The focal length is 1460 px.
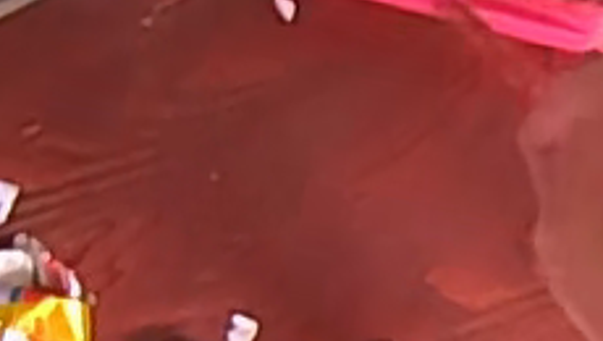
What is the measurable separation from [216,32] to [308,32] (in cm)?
8.7

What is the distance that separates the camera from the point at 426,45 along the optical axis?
139.6cm

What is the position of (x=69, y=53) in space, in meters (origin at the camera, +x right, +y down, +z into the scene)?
(-0.218, -0.110, 1.364)

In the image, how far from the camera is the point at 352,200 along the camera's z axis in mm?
1383

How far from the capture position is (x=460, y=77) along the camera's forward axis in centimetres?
139.8

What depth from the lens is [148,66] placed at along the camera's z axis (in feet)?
4.517

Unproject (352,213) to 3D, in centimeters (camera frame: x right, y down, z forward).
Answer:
(4.7, 4.1, 138.0)

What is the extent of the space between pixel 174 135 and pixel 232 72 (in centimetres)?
8.1

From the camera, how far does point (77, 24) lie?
1370 mm

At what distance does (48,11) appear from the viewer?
136.8 cm

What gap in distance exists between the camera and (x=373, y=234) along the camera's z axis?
1.379 m

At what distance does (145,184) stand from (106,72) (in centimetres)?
11.3

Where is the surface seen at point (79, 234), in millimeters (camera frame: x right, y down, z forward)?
(-204, 59, 1334)

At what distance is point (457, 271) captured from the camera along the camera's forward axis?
4.500 ft

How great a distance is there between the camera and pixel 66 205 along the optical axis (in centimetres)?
134.1

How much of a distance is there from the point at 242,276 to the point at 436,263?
0.593ft
